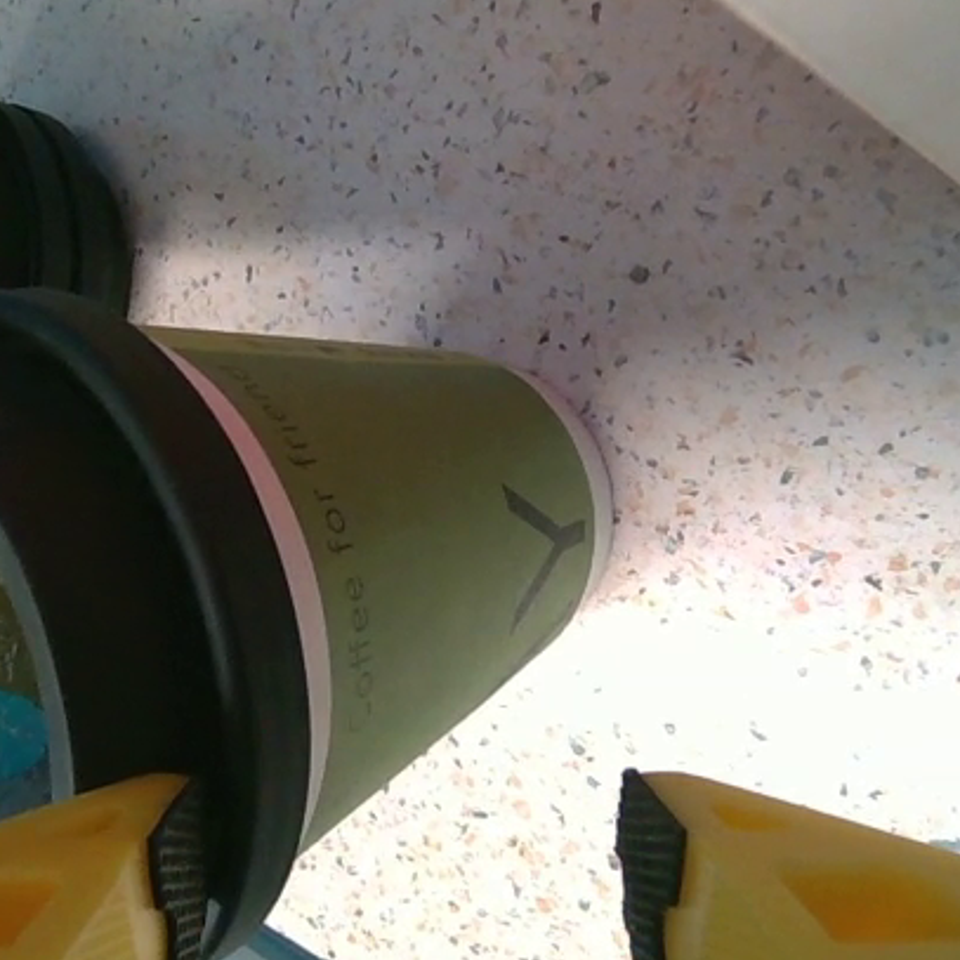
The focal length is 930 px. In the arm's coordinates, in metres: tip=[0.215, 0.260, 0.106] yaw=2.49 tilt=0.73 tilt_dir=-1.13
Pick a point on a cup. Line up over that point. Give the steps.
Cup: pixel (418, 536)
Spot straight below the gripper: (738, 599)
Offset right in the image ≈ -0.014 m
Offset up in the image ≈ 0.023 m
Image right, in the arm's axes = (cos(yaw), sin(yaw)) = (cos(2.49), sin(2.49)) = (-0.795, 0.606)
Image up, in the arm's axes = (-sin(yaw), cos(yaw)) = (-0.606, -0.795)
Move = offset right · image right + offset up · image up = -0.014 · (-0.795, 0.606) + 0.023 · (-0.606, -0.795) = (-0.003, -0.027) m
Target = tip + move = (0.215, 0.260) + (-0.003, -0.027) = (0.212, 0.233) m
Distance to move = √((-0.003)² + (-0.027)²) = 0.027 m
Lined up to begin with (within 0.02 m)? 0.027 ≥ 0.02, so no
